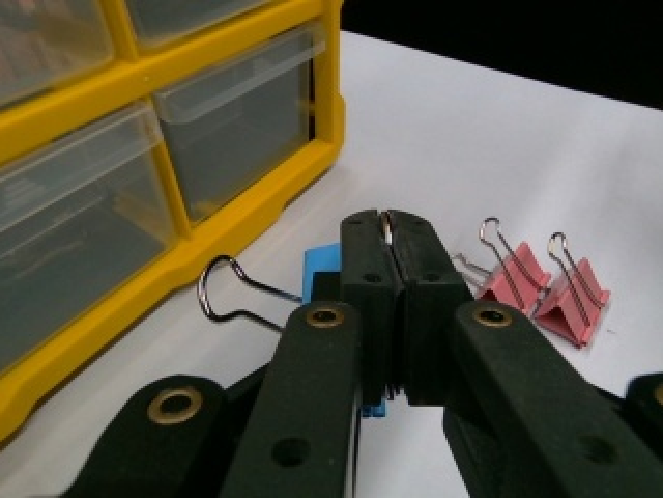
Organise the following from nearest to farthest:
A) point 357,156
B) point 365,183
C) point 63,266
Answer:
1. point 63,266
2. point 365,183
3. point 357,156

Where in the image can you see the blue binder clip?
(320, 266)

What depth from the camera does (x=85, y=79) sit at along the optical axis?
16.9 cm

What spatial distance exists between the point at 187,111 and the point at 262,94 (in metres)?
0.063

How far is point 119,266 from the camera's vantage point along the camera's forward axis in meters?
0.217

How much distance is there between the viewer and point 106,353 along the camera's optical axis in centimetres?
22.4

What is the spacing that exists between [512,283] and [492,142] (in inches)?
6.82

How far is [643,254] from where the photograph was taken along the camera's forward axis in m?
0.272

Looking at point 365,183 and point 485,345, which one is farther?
point 365,183

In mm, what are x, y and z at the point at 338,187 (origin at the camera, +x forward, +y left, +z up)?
(318, -5, 43)

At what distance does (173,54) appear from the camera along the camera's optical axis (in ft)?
0.617

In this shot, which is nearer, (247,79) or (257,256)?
(247,79)

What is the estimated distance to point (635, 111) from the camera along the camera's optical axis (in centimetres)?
40.3

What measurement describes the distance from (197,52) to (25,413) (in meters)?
0.169

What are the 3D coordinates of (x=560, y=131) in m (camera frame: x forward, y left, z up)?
(0.374, -0.196, 0.100)

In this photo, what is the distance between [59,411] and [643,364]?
0.279 m

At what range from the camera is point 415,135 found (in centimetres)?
36.7

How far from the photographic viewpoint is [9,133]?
0.151 metres
